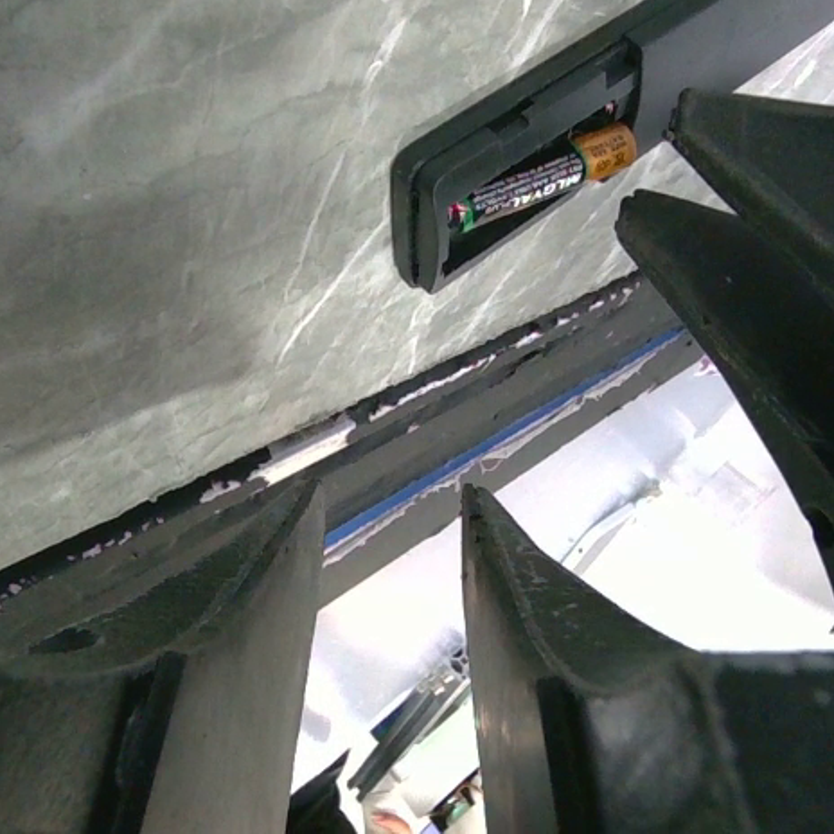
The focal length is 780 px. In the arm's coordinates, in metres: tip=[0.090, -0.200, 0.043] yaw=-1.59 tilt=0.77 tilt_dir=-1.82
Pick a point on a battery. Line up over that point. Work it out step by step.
Battery: pixel (585, 159)
Spot straight below the gripper: (266, 371)
Gap right in the image ≈ 0.072 m
Gap up in the image ≈ 0.026 m
Image right, in the arm's axes = (cos(yaw), sin(yaw)) = (cos(-1.59), sin(-1.59)) = (-0.019, -1.000)
Image up, in the arm's axes = (-sin(yaw), cos(yaw)) = (1.000, -0.019)
Move = gap right × image right + gap up × image up = 0.072 × (-0.019, -1.000) + 0.026 × (1.000, -0.019) = (0.025, -0.072) m
New position = tip + move = (0.090, -0.200) + (0.025, -0.072) = (0.115, -0.272) m
Length of the move = √(0.025² + (-0.072)²) = 0.076 m
Lined up before moving (within 0.02 m)? 0.076 ≥ 0.02, so no
